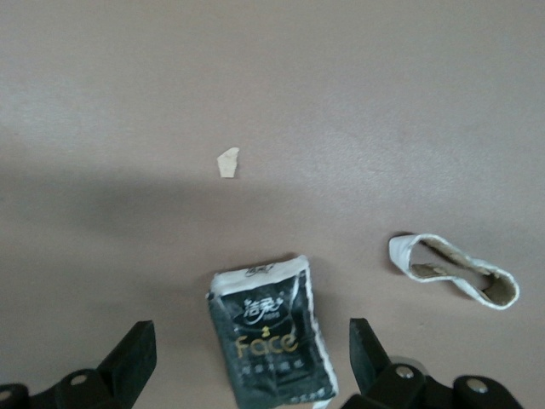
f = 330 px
Locate the small paper scrap with one point. It may not be in the frame, in which case answer none.

(226, 162)

Find a dark snack wrapper and give the pixel. It may not be in the frame, in which case answer none.

(269, 341)

Report the point-to-point distance between point (70, 169) and point (497, 131). Give it in metres.

0.248

Give me the direct distance from point (17, 111) to point (321, 394). Give it in metres.

0.225

